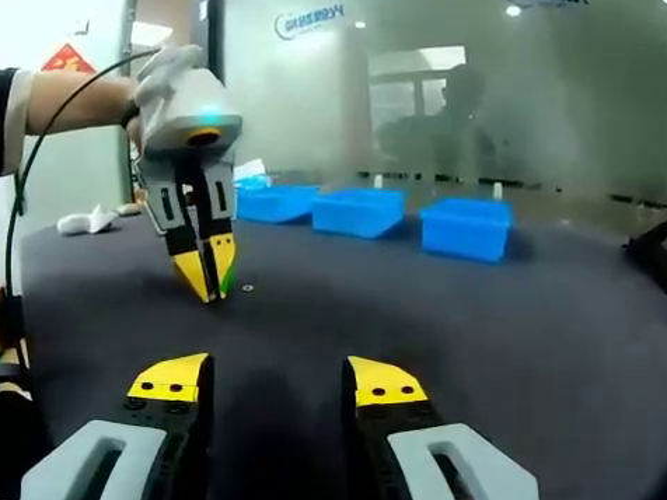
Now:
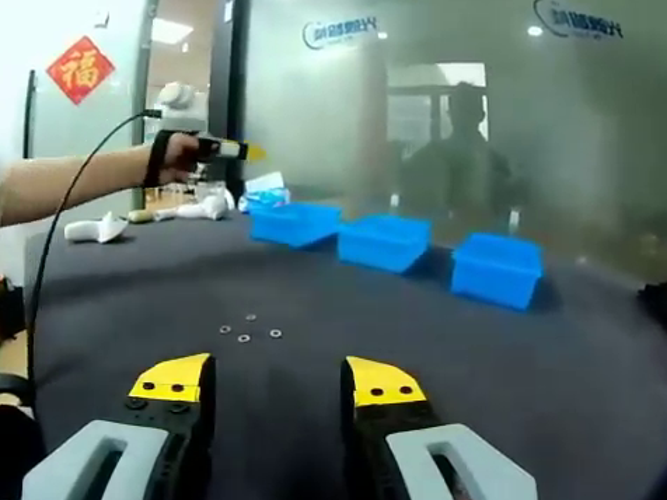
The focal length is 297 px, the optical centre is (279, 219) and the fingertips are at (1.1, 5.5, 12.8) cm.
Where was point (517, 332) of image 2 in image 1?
[493, 286]
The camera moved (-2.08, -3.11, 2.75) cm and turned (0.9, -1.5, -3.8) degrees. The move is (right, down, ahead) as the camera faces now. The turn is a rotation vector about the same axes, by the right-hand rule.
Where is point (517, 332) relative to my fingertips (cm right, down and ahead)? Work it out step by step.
In image 1: (493, 286)
Lens distortion: too large to triangulate
Depth ≈ 20.7 cm
Right of the camera ≈ 23.6 cm
Down from the camera ≈ 11.2 cm
Offset = (right, down, depth) - fingertips = (23.6, 11.2, 20.7) - (1.1, 5.5, 12.8) = (22.5, 5.7, 7.9) cm
Between the fingers? no
